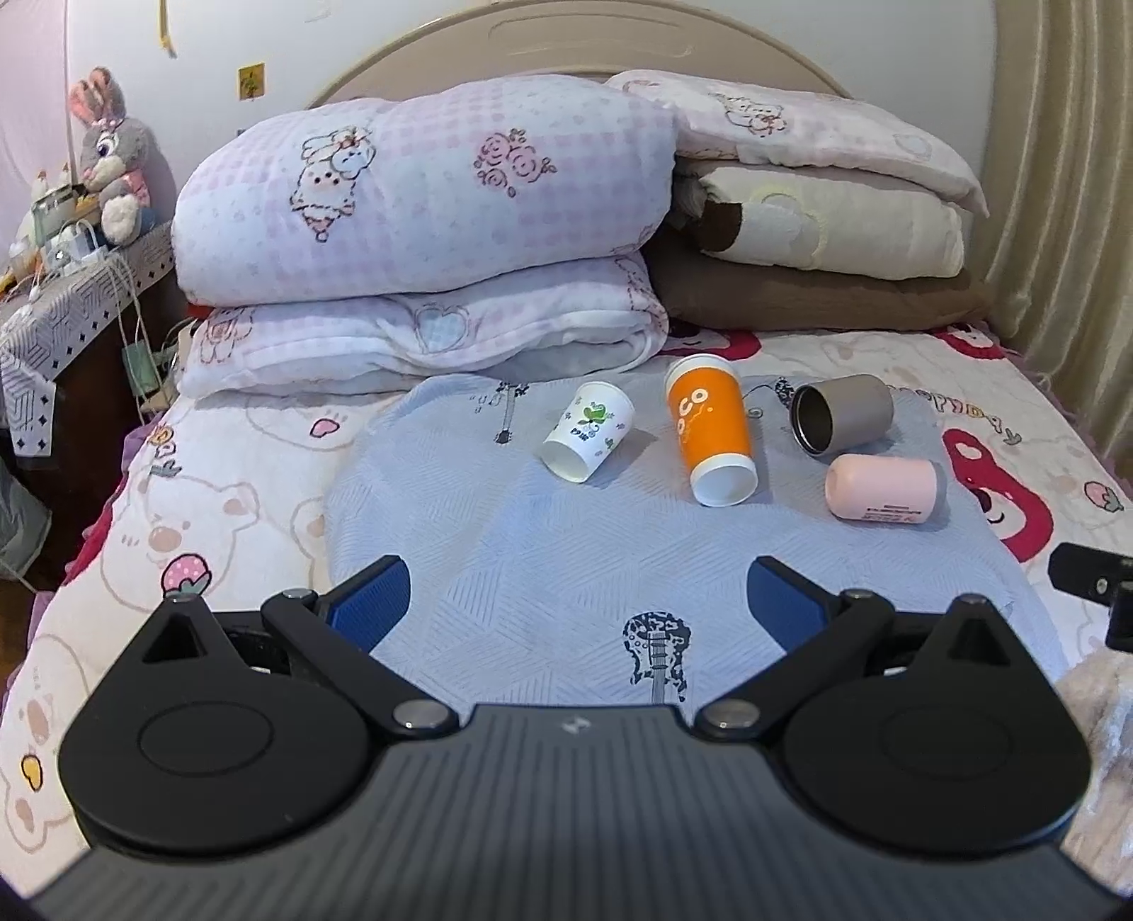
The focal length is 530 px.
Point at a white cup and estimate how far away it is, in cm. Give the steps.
Pixel: (595, 420)
Edge pixels: (560, 476), (617, 387)
Size in the image = sqrt((617 - 560)**2 + (476 - 387)**2) = 106 px
True size ~ 9.9 cm
Distance = focal length * true size / size in the image = 530 * 9.9 / 106 = 49.5 cm
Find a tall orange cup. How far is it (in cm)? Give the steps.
Pixel: (702, 385)
Edge pixels: (678, 437), (747, 422)
Size in the image = sqrt((747 - 678)**2 + (437 - 422)**2) = 71 px
True size ~ 6.5 cm
Distance = focal length * true size / size in the image = 530 * 6.5 / 71 = 48.5 cm
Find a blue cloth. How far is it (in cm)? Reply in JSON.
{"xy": [552, 589], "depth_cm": 39.6}
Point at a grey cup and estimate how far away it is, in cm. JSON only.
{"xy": [840, 414], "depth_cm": 47.0}
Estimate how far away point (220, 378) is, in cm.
55.7
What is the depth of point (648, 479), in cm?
48.9
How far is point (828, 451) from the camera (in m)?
0.49
